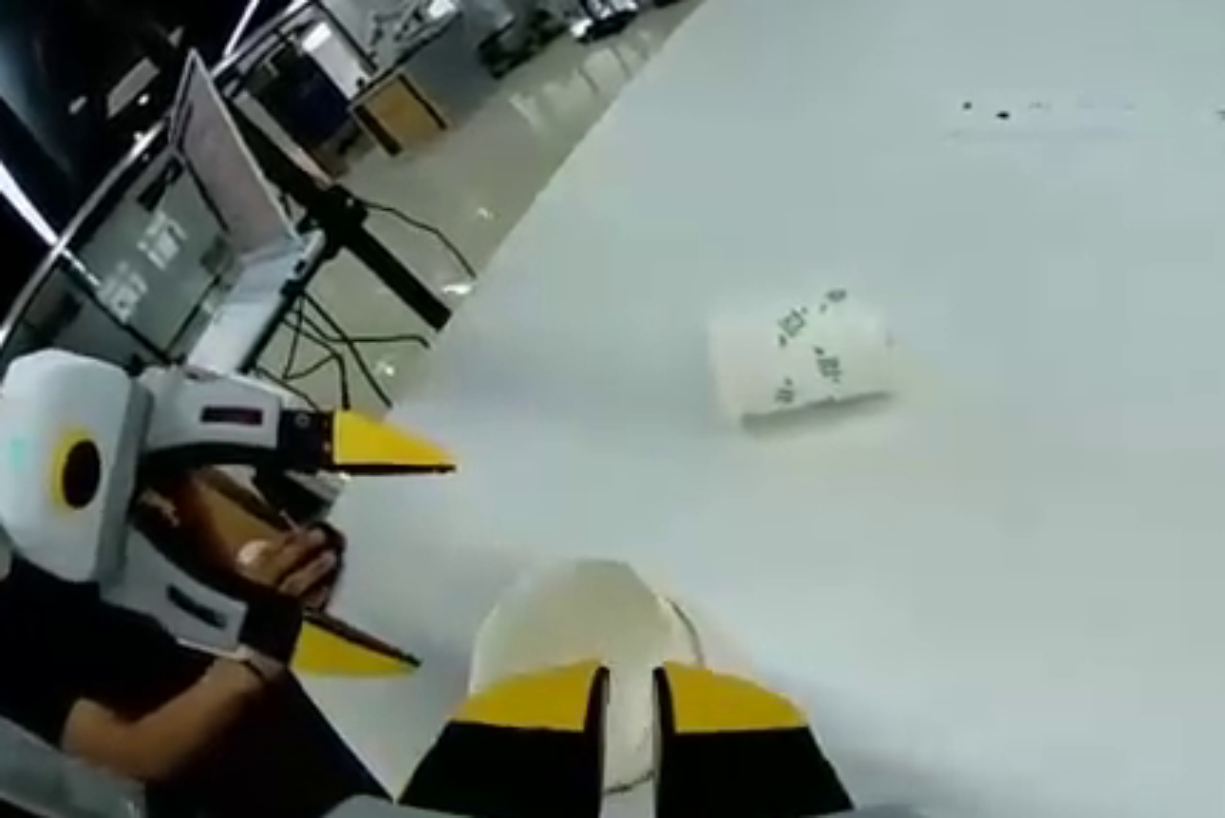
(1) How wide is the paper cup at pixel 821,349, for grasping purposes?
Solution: About 5.4cm.
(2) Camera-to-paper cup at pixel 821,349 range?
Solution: About 27.1cm.
